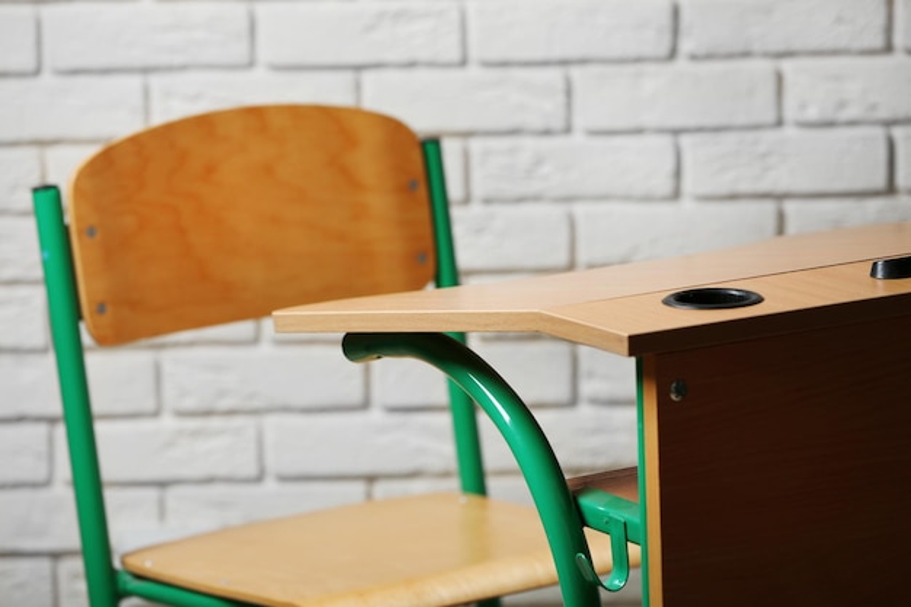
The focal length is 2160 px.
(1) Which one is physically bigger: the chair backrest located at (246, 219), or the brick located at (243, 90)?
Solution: the chair backrest
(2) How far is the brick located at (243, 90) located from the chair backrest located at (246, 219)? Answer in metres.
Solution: 0.39 metres
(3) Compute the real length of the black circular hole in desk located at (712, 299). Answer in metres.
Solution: 0.07 metres
